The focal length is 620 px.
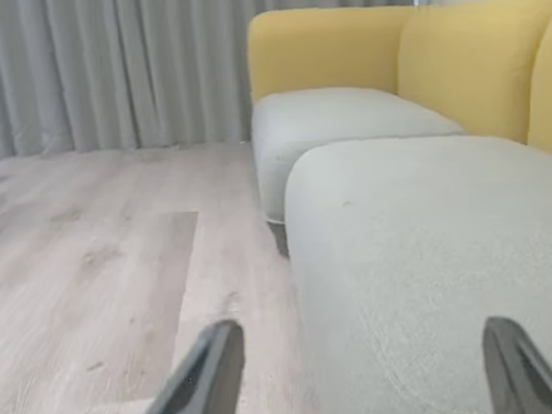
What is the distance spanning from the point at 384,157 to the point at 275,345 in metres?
0.434

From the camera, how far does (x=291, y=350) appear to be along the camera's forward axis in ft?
3.963

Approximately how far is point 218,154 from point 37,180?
2.724 ft

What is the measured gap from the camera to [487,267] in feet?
2.067

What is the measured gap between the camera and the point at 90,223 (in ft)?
7.049

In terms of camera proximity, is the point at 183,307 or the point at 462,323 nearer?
the point at 462,323

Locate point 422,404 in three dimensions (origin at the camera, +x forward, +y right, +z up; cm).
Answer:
(46.8, 11.7, -15.8)

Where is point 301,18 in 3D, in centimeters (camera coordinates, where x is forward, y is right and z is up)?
(262.3, 11.6, 76.0)

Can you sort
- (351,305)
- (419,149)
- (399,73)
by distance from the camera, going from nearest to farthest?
1. (351,305)
2. (419,149)
3. (399,73)

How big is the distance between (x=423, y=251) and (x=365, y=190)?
0.303 m

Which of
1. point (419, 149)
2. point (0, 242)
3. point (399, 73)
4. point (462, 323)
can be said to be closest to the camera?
point (462, 323)

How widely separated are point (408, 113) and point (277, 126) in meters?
0.386

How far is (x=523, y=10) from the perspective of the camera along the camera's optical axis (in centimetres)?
154.5

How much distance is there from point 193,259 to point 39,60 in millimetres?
2053

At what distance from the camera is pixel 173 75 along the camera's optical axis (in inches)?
134.57

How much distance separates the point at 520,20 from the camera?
1.533 metres

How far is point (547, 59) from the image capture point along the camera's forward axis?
4.525 feet

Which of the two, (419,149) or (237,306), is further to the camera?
(237,306)

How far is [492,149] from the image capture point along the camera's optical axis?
1260 mm

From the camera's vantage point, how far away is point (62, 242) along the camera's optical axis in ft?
6.499

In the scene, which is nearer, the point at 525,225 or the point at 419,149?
the point at 525,225

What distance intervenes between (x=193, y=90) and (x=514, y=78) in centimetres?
219.5

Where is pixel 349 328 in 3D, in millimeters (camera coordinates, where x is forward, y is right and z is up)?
(637, 78, -128)
